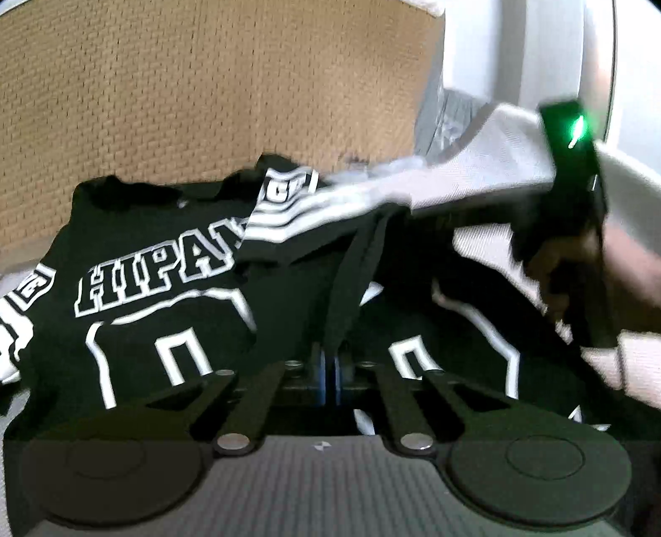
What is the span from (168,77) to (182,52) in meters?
0.040

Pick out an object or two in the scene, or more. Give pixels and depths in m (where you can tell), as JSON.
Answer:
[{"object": "white-striped sleeve", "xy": [298, 204]}, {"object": "black jersey", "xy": [164, 297], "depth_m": 0.239}]

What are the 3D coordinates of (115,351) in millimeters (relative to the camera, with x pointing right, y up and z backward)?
(-156, -59, -182)

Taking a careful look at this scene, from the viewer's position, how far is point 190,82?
33.1 centimetres

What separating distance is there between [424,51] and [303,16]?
0.839 feet

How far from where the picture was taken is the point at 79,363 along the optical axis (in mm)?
166

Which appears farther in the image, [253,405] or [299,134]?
[299,134]

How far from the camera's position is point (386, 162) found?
0.497 metres

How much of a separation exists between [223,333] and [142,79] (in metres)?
0.346

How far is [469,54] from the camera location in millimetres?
661

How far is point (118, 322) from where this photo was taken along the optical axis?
0.204 meters

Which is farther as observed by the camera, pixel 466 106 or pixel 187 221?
pixel 466 106

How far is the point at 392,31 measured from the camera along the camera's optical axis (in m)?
0.438

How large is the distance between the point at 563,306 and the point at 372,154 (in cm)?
39.6

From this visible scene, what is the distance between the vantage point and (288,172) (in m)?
0.373

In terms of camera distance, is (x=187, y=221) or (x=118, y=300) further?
(x=187, y=221)

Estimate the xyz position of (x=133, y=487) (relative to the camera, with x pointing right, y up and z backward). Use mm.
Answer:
(-36, -39, -38)

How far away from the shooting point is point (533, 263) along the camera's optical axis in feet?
0.642
